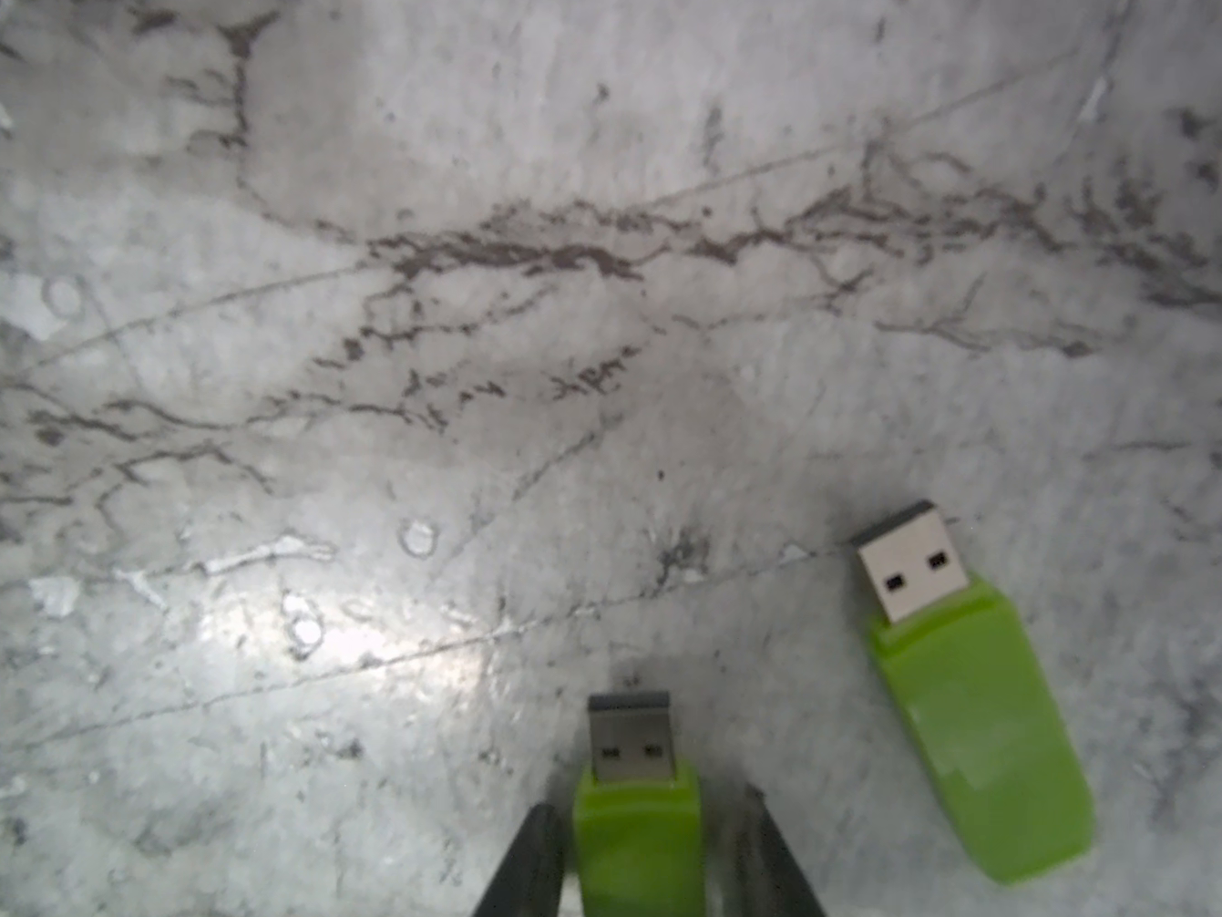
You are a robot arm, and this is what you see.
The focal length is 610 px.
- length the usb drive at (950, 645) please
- roughly 5.5 cm
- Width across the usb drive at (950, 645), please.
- roughly 1.9 cm
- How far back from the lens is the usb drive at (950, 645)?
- roughly 8.1 cm
